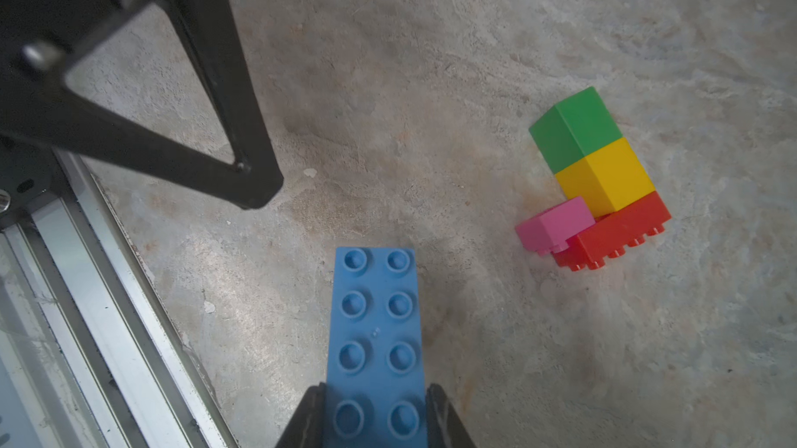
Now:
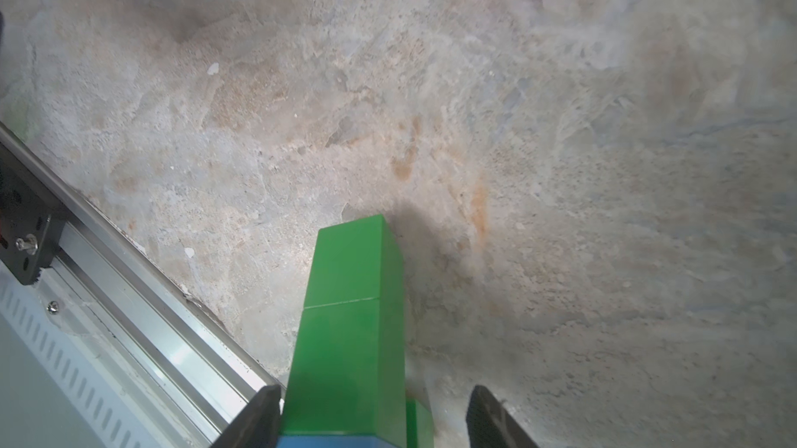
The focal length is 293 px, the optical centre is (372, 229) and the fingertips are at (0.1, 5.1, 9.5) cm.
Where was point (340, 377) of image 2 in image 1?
out of view
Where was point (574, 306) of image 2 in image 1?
out of view
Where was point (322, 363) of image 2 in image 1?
out of view
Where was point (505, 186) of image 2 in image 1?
[487, 385]
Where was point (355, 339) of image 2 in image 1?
out of view
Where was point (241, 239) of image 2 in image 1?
[272, 322]
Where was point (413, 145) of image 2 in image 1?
[441, 326]
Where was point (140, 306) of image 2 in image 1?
[117, 331]
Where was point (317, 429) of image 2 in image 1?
out of view
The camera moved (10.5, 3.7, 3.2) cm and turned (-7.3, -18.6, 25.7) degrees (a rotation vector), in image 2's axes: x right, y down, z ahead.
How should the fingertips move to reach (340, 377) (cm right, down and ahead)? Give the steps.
Match in image 1: out of view, so can't triangulate
Depth ~ 9.3 cm
Right of the camera ~ -1.0 cm
Down from the camera ~ 4.4 cm
From the fingertips = (right, down, depth) - fingertips = (-1.0, 4.4, 9.3) - (0.1, 5.1, 9.5) = (-1.1, -0.7, -0.2) cm
Between the fingers? yes
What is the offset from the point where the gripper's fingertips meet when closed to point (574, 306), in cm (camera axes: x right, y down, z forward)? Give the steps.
Match in image 1: out of view, so can't triangulate
Depth ~ 12.6 cm
Right of the camera ~ 8.7 cm
Down from the camera ~ 3.1 cm
From the fingertips = (right, down, depth) - fingertips = (8.7, 3.1, 12.6) - (0.1, 5.1, 9.5) = (8.6, -2.0, 3.1) cm
Between the fingers? no
